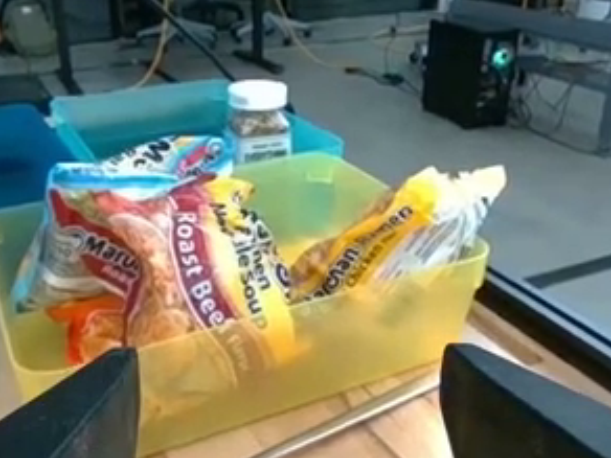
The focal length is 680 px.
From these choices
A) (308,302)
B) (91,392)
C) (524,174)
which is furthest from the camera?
(524,174)

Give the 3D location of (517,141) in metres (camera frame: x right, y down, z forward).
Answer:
(0.996, -0.412, 3.366)

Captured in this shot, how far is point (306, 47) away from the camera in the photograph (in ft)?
16.659

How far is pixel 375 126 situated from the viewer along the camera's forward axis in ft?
11.562

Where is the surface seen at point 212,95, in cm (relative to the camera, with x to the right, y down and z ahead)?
(-10.0, -14.1, 72.2)

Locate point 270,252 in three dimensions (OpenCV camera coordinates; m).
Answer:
(-0.018, 0.011, 0.330)

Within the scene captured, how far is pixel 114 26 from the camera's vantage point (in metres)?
5.030

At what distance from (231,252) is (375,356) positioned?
103 millimetres

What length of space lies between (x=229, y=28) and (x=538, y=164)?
2.791 meters

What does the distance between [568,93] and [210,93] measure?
333.1 centimetres

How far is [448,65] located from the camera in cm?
354.5

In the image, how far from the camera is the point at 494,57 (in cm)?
338.7

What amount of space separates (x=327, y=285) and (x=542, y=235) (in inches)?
88.97

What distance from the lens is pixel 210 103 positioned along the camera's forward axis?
0.723 m

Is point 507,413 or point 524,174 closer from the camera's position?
point 507,413

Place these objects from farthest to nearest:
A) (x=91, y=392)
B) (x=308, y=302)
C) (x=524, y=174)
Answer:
1. (x=524, y=174)
2. (x=308, y=302)
3. (x=91, y=392)

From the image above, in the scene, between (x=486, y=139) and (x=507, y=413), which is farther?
(x=486, y=139)

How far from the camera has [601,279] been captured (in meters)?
2.185

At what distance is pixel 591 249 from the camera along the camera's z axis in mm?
2374

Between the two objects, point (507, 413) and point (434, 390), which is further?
point (434, 390)

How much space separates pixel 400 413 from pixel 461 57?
3.313 m

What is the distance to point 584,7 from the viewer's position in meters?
3.478

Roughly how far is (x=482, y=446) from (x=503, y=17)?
362.4 cm
